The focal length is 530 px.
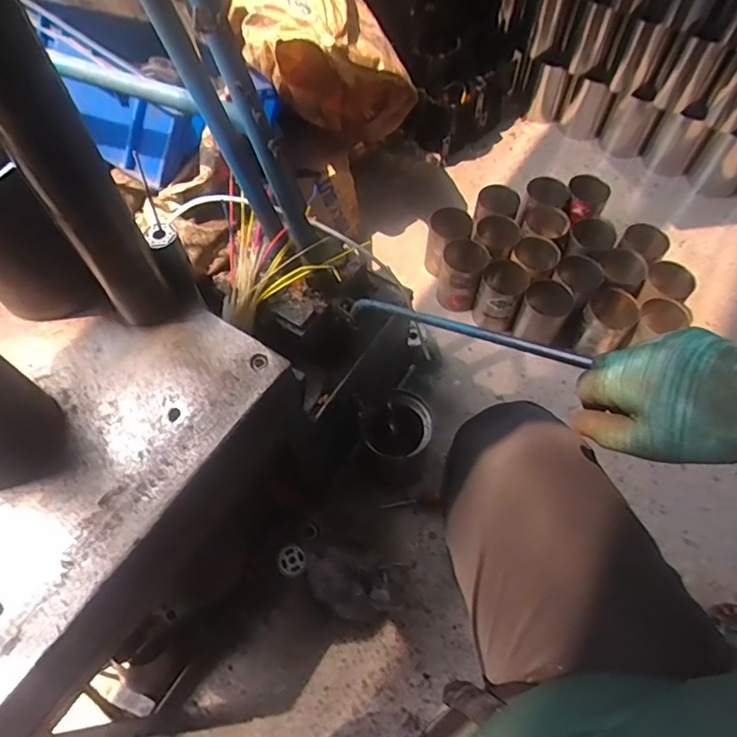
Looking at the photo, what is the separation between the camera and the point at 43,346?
1.980ft

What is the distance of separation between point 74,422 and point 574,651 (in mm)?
528

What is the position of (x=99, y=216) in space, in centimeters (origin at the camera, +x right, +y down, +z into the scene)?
(-24.8, -14.0, 49.1)

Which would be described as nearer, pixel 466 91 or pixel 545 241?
pixel 545 241

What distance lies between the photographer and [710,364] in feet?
1.23

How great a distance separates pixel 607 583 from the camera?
466 mm

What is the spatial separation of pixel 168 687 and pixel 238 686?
10.3 cm

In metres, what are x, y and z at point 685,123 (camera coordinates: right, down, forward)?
(0.800, -0.617, 1.344)

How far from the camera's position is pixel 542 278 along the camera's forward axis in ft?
3.49

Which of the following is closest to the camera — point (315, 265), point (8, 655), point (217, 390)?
point (8, 655)

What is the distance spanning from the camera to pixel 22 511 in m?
0.51

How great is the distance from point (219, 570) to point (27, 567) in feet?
1.29

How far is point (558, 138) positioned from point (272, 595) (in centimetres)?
136.5

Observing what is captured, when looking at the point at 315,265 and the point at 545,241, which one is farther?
the point at 545,241

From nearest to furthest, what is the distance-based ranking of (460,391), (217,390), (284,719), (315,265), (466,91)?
(217,390), (315,265), (284,719), (460,391), (466,91)

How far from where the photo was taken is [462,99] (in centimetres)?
137.2

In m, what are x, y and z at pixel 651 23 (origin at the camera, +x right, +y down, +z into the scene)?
(0.663, -0.807, 1.248)

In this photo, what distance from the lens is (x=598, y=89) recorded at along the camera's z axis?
138.7 cm

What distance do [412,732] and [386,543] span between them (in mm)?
271

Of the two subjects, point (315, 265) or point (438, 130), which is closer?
point (315, 265)

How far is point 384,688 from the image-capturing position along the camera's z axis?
0.81 metres

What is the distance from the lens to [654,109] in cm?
138.3

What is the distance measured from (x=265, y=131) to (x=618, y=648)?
0.57 metres
